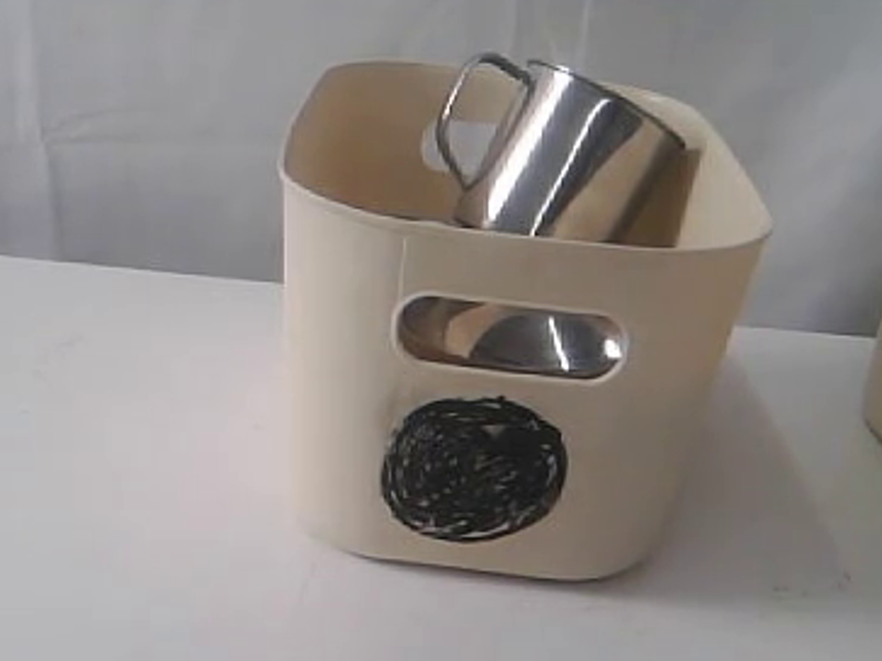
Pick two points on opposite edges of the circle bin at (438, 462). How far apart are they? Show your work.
Real size ≈ 15.7 cm
Opposite edges: (284, 297), (723, 349)
Size in pixels = √((723 - 284)² + (349 - 297)²) = 442 px
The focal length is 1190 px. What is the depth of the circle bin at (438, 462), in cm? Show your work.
Depth = focal length · real size / size in pixels = 1190 · 15.7 / 442 = 42.3 cm
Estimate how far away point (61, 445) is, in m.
0.534
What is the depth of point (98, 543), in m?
0.472
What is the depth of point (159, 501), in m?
0.501
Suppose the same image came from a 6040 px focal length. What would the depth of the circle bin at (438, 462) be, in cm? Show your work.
Depth = focal length · real size / size in pixels = 6040 · 15.7 / 442 = 214.5 cm
